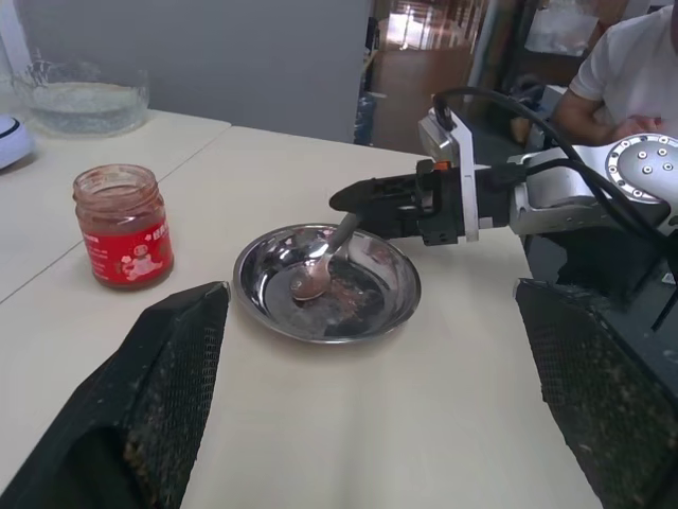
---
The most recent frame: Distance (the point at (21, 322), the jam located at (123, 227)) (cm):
9.2
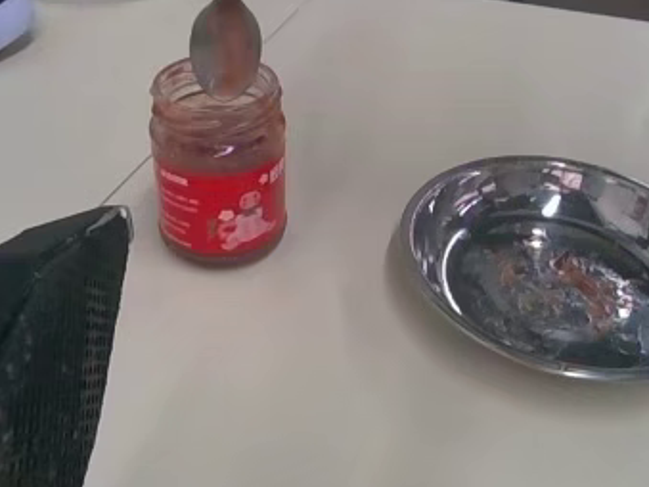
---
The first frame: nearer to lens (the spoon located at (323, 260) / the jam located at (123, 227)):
jam
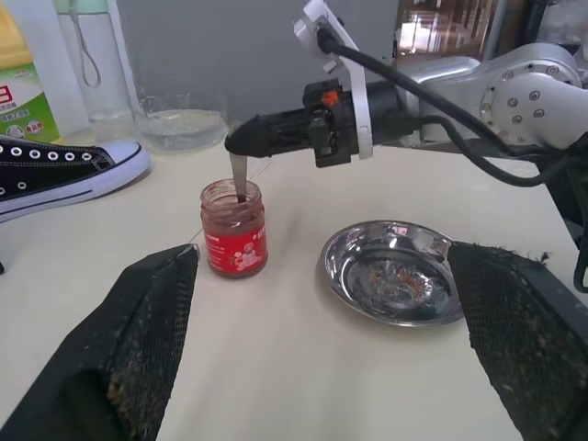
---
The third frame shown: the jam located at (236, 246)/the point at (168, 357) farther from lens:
jam located at (236, 246)
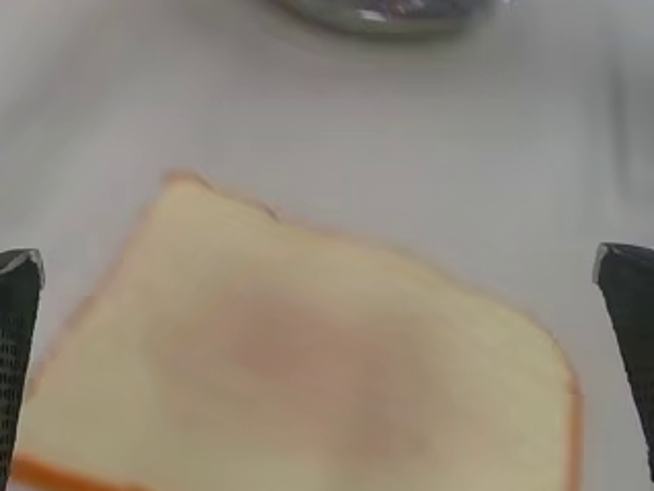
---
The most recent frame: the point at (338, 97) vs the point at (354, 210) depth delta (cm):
4.6
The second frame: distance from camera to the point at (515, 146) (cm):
41.9
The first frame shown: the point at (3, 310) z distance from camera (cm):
28.0
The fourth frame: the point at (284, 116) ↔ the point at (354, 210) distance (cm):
5.5
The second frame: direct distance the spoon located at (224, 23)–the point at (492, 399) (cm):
16.9
